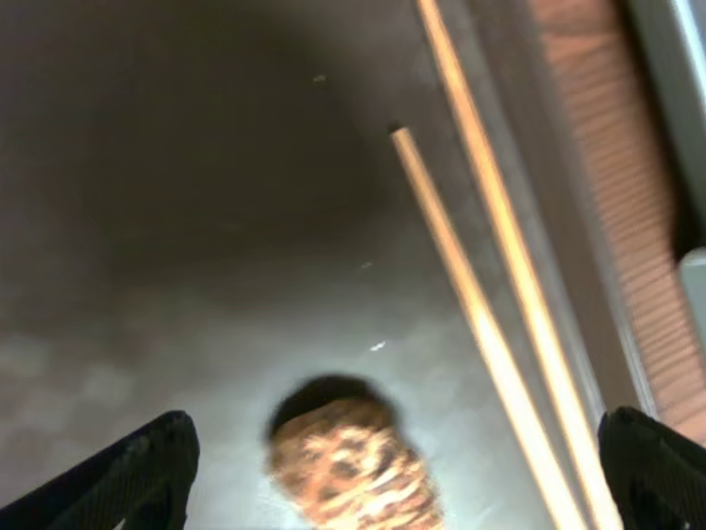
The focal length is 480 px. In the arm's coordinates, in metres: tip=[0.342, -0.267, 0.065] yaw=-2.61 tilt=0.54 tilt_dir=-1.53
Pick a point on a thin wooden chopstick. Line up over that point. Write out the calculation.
Thin wooden chopstick: pixel (536, 311)
Going straight down, the gripper lands at: (341, 368)
Error right in the picture ~ 0.073 m
Error up in the picture ~ 0.019 m
Picture right, in the arm's axes = (cos(yaw), sin(yaw)) = (cos(-2.61), sin(-2.61)) = (-0.862, -0.507)
Picture up, in the arm's axes = (-sin(yaw), cos(yaw)) = (0.507, -0.862)
Move = error right * picture right + error up * picture up = 0.073 * (-0.862, -0.507) + 0.019 * (0.507, -0.862) = (-0.053, -0.053) m
Goal = tip + move = (0.342, -0.267) + (-0.053, -0.053) = (0.289, -0.320) m
Length of the move = sqrt((-0.053)**2 + (-0.053)**2) = 0.075 m
Lined up before moving (within 0.02 m)? 0.075 >= 0.02, so no
